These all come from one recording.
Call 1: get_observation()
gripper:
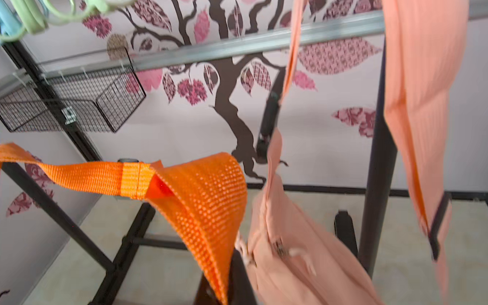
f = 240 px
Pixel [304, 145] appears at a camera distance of 69.2 centimetres.
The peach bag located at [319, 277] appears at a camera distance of 28.3 centimetres.
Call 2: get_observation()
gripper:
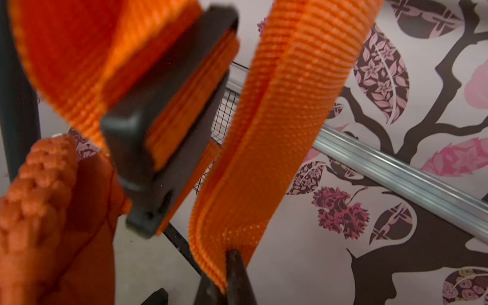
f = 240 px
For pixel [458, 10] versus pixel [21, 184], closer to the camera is pixel [21, 184].
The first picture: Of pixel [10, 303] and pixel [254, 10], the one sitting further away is pixel [10, 303].
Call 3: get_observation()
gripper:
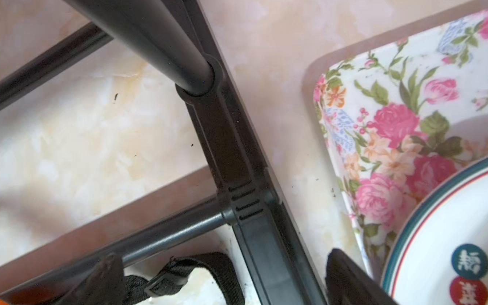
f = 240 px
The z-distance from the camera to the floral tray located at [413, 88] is 17.4 centimetres.
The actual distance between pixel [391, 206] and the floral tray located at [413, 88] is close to 7.7 centimetres.
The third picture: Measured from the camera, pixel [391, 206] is 17.3 centimetres away.
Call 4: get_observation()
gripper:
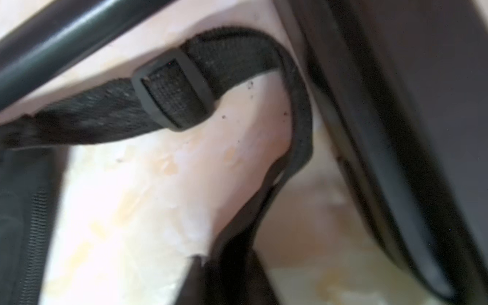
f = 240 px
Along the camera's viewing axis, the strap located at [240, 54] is 8.7 centimetres out.
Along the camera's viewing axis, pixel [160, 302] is 11.2 centimetres out.
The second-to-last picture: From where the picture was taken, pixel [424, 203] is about 14.7 centimetres away.
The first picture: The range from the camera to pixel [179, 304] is 57.9 centimetres.
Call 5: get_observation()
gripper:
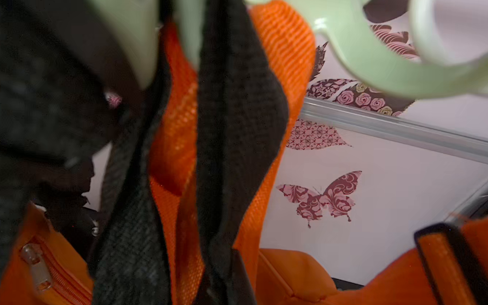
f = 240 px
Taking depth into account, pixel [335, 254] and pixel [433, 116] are 40.3 centimetres apart.
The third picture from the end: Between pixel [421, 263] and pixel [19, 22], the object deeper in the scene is pixel [19, 22].
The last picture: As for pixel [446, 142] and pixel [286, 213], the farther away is pixel [286, 213].
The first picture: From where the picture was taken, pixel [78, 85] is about 67.0 centimetres away.
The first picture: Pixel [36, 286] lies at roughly 66.6 centimetres from the camera.
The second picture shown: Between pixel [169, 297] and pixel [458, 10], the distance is 63.2 centimetres.
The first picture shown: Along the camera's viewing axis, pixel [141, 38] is 56.5 centimetres out.
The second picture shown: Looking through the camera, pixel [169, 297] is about 53.1 centimetres away.
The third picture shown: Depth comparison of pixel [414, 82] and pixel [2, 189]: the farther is pixel [2, 189].
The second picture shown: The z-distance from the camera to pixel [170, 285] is 55.1 centimetres.
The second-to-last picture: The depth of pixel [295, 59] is 9.1 centimetres.
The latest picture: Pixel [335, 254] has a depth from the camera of 69.1 centimetres.
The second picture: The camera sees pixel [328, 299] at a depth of 47.9 centimetres.
